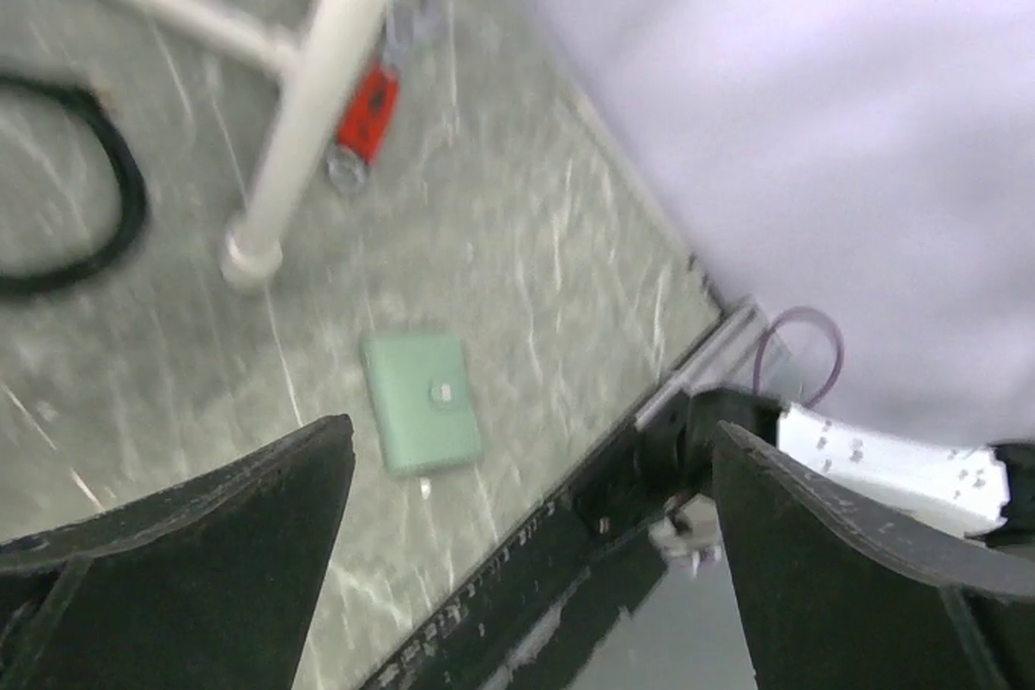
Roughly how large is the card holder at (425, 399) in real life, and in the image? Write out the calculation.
Real size ≈ 11.4 cm
Opposite edges: (408, 331), (437, 469)
Apparent size = sqrt((437 - 408)^2 + (469 - 331)^2) = 141 px
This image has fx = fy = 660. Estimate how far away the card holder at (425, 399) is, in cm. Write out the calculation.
Depth = focal length * real size / apparent size = 660 * 11.4 / 141 = 53.4 cm
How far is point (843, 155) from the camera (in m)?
0.656
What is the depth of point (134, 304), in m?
0.428
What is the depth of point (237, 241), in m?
0.446
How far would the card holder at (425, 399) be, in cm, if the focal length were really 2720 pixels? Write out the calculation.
Depth = focal length * real size / apparent size = 2720 * 11.4 / 141 = 219.9 cm
